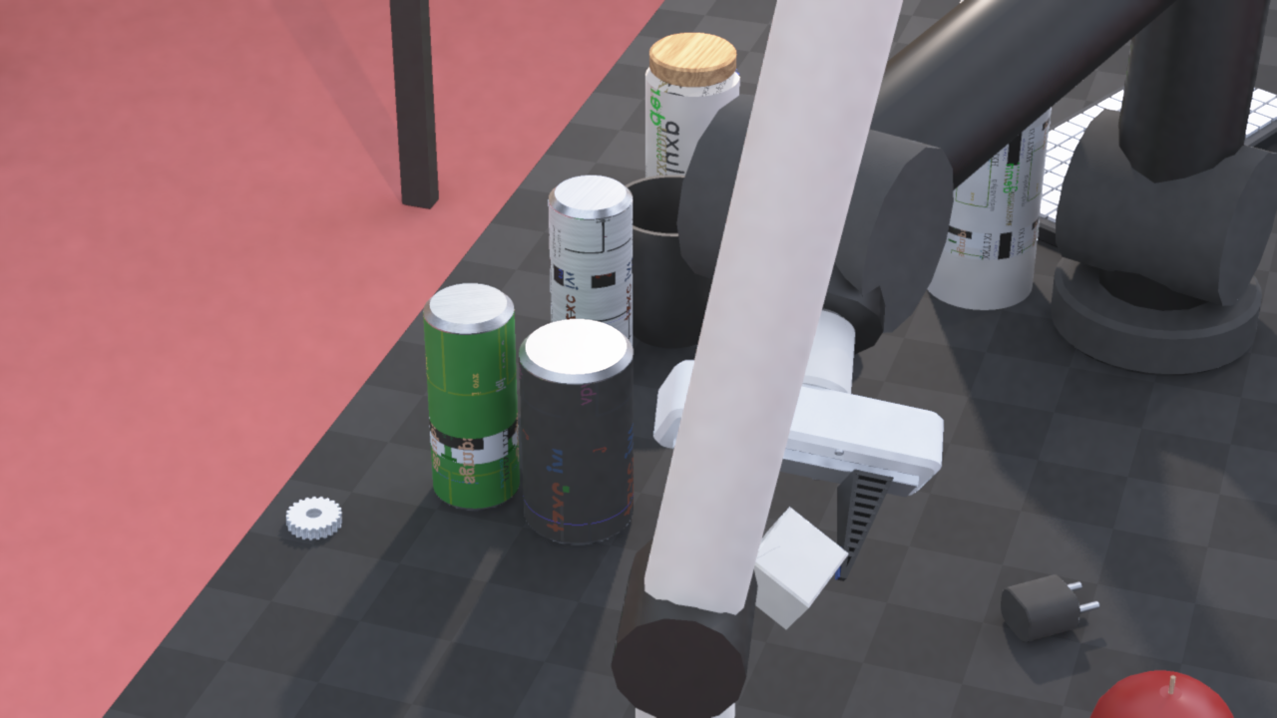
Of the two, the plug near (1043, 607) and the jar near (684, 97), the farther is the jar.
The camera is separated from the spot at (961, 249) by 1.6m.
Between the can near (472, 396) and the spot at (87, 250), the one that lies farther from the camera is the spot at (87, 250).
The gear near (314, 518) sits 1.4m from the camera.
The camera is separated from the spot at (263, 59) by 4.1m.
The z-distance from the camera to the spot at (440, 679) is 1.3m.
